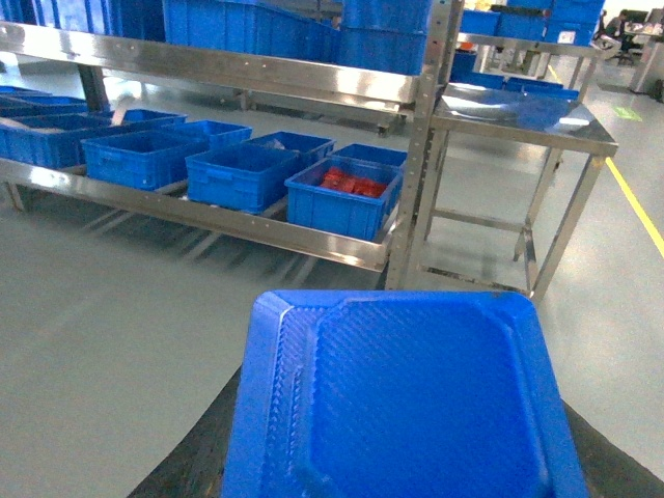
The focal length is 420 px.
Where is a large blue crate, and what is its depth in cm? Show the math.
Pixel: (377, 394)
Endpoints: (238, 394), (559, 394)
Size in the image = 559 - 238 = 321 px
Real size ≈ 5.0 cm
Distance = focal length × real size / size in the image = 420 × 5.0 / 321 = 6.5 cm
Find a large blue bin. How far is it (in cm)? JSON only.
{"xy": [250, 26], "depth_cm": 124.0}
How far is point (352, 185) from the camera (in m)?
1.743
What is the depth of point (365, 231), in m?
1.447
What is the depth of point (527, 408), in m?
0.062
